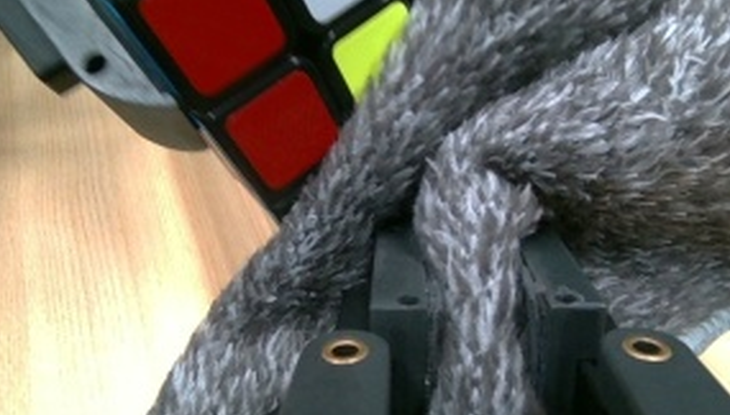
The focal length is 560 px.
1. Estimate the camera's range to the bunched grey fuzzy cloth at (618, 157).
~7.4 cm
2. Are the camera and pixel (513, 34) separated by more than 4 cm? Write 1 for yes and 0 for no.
1
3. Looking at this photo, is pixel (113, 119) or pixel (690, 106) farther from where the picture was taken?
Pixel (113, 119)
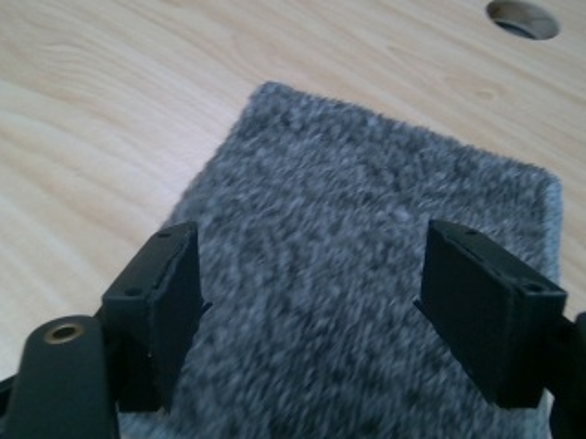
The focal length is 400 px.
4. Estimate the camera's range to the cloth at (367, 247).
~14.6 cm
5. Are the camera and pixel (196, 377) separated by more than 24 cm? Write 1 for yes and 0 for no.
0
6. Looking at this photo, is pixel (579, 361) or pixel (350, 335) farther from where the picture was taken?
Pixel (350, 335)
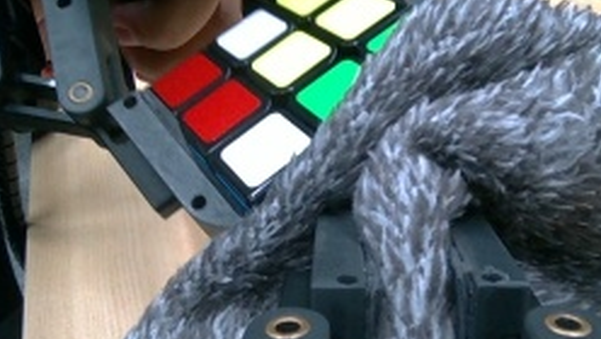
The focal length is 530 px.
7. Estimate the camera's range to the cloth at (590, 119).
~7.3 cm
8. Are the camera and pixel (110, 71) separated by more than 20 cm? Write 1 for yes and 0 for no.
0
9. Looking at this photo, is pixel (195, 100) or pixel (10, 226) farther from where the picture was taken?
Pixel (10, 226)
